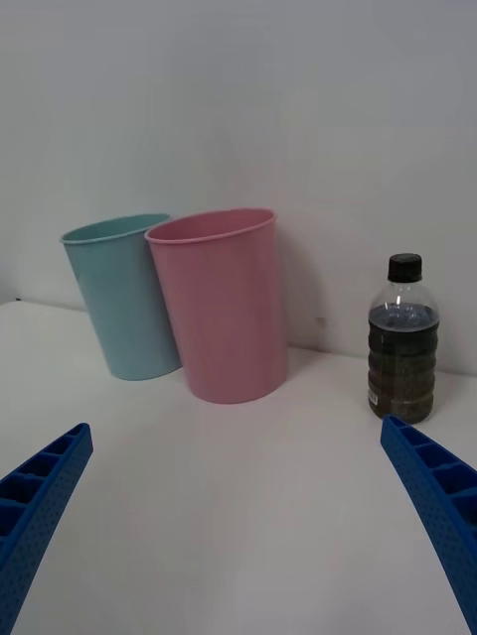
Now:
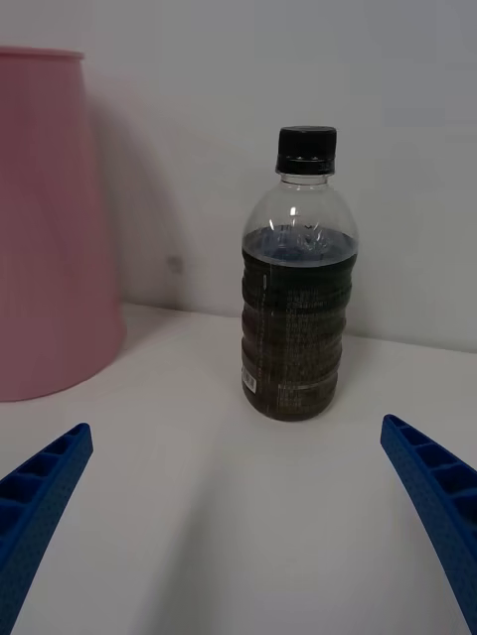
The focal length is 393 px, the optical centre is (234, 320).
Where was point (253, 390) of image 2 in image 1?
[376, 403]
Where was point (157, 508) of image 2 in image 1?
[319, 462]
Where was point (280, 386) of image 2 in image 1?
[393, 401]
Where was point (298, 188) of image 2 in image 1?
[401, 288]
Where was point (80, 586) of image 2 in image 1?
[284, 491]
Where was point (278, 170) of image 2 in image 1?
[389, 279]
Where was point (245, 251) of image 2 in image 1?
[370, 321]
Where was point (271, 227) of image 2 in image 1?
[386, 307]
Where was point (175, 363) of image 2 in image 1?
[323, 387]
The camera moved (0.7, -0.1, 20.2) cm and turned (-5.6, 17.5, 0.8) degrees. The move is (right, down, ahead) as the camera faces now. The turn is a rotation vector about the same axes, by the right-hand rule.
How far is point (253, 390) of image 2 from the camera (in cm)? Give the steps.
Match in image 1: (376, 403)
Lens distortion: small
Corrected for the turn = (376, 403) rotated by (5.6, -17.5, -0.8) degrees = (250, 359)
Disparity in y = 359 - 390 = -31 px
Pixels from centre = 359 - 320 = 39 px
Depth = (focal length * move down - pixels from centre * move ahead) / disparity = (393 * (-0.1) - 39 * 20.2) / (-31) = (-39.3 - 787.8) / (-31) = -827.1 / (-31) = 26.7 cm
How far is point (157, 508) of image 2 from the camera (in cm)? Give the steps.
Match in image 1: (319, 462)
Lens distortion: small
Corrected for the turn = (319, 462) rotated by (5.6, -17.5, -0.8) degrees = (198, 417)
Disparity in y = 417 - 508 = -91 px
Pixels from centre = 417 - 320 = 97 px
Depth = (focal length * move down - pixels from centre * move ahead) / disparity = (393 * (-0.1) - 97 * 20.2) / (-91) = (-39.3 - 1959.4) / (-91) = -1998.7 / (-91) = 22.0 cm
